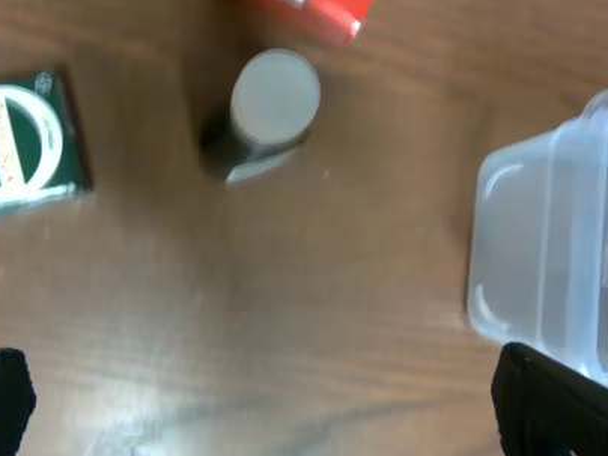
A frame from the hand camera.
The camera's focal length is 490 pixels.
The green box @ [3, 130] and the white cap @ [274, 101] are 145 mm apart.
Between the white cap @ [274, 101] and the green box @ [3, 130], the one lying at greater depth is the green box.
